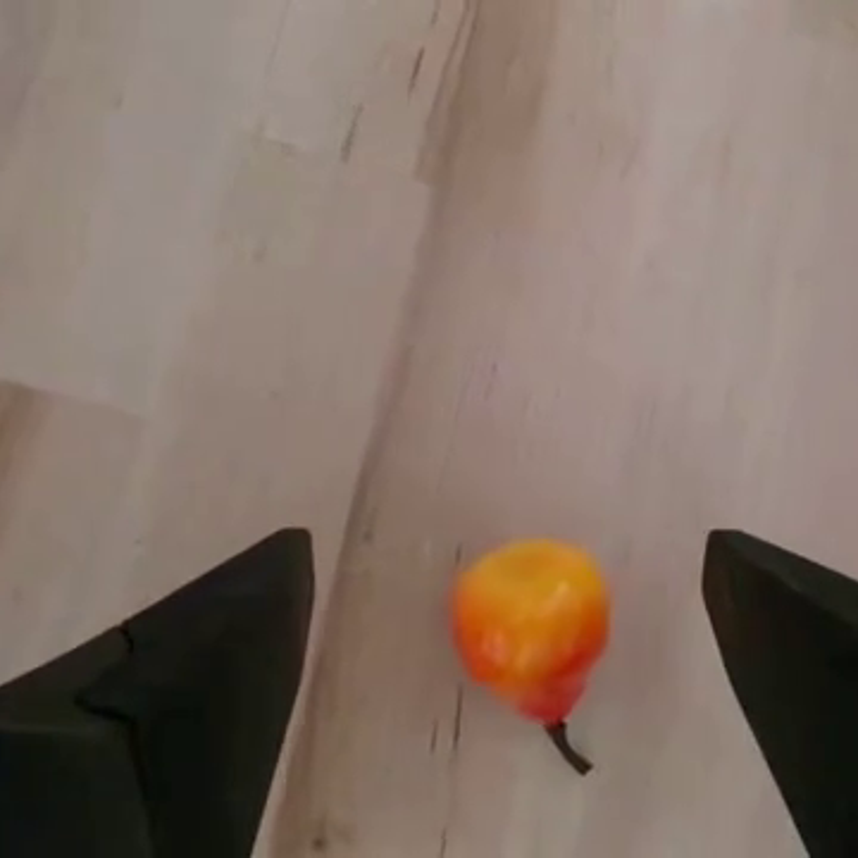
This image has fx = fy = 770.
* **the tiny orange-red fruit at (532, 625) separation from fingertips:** 1.2 inches
